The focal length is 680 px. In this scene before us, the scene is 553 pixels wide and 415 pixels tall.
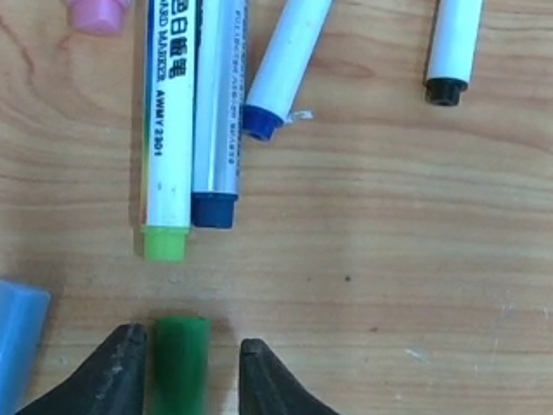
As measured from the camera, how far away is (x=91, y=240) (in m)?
0.14

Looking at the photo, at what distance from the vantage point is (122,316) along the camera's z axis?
0.15 metres

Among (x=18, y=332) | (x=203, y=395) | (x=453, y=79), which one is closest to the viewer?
(x=18, y=332)

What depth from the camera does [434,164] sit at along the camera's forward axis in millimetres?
178

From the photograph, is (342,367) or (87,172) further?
(342,367)

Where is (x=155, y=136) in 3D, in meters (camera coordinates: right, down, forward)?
(-0.025, -0.015, 0.141)

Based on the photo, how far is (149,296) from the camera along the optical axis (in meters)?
0.15

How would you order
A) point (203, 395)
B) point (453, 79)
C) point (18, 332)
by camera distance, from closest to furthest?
point (18, 332)
point (203, 395)
point (453, 79)

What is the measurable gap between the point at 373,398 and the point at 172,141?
0.269 feet

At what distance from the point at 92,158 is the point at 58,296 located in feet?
0.10

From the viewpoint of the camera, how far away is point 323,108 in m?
0.17

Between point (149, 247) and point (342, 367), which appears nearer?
point (149, 247)

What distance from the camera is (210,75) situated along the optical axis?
14.5cm

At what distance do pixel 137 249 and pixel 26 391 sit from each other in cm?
3.9

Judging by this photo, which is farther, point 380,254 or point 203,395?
point 380,254

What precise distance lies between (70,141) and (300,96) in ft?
0.18

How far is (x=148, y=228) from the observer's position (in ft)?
0.47

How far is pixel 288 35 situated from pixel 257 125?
0.02 meters

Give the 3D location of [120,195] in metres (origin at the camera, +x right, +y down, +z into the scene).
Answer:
(-0.034, -0.003, 0.148)

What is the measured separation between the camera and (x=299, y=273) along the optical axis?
0.535ft

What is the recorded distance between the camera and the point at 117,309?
14.6 cm

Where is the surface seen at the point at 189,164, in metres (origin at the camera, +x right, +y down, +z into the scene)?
(-0.018, -0.009, 0.144)
